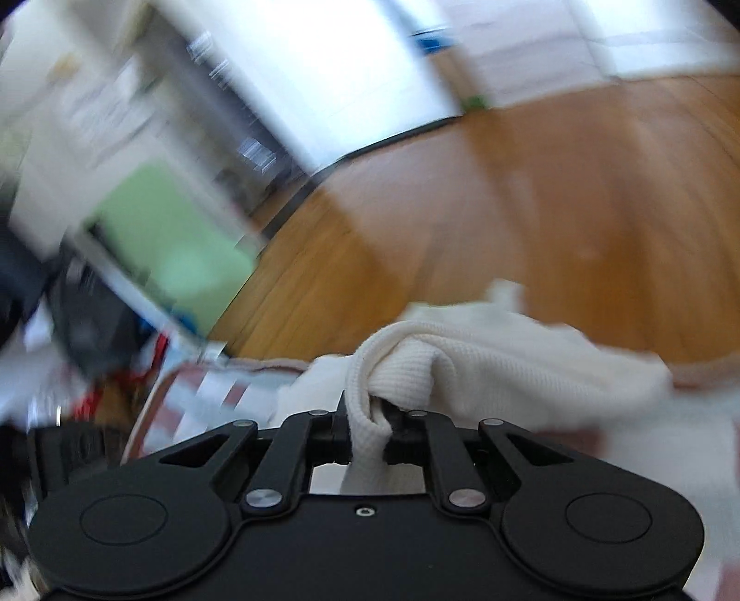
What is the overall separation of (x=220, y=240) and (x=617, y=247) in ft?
3.480

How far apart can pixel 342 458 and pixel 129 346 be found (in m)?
0.969

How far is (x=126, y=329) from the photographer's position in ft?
2.683

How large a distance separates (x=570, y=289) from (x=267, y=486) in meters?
0.396

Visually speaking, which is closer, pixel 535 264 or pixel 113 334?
pixel 535 264

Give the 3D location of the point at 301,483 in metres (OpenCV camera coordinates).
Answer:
(-0.012, 0.035, 0.065)

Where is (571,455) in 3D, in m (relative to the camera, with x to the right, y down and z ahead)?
(0.052, 0.034, 0.068)

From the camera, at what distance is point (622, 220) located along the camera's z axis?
0.347 m

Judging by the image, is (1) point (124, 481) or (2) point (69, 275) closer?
(1) point (124, 481)

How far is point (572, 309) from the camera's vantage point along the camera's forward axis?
0.330 meters

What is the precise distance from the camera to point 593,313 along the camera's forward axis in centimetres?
30.8

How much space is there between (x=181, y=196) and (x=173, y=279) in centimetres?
27.3

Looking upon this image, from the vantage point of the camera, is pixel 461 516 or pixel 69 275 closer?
pixel 461 516

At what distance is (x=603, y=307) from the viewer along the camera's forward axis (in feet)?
0.992

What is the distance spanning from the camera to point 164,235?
36.74 inches

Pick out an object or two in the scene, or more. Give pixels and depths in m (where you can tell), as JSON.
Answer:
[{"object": "green panel", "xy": [170, 241], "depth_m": 0.945}, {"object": "white garment", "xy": [486, 370]}]

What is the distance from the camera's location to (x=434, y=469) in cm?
7.0

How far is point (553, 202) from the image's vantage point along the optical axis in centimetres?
45.9
